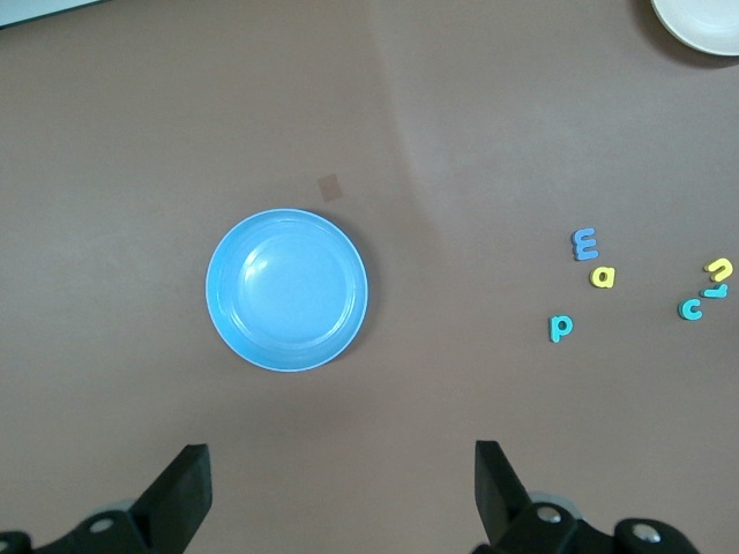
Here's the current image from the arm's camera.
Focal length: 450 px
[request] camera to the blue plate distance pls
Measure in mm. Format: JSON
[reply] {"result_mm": 558}
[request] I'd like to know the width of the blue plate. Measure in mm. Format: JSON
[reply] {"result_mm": 196}
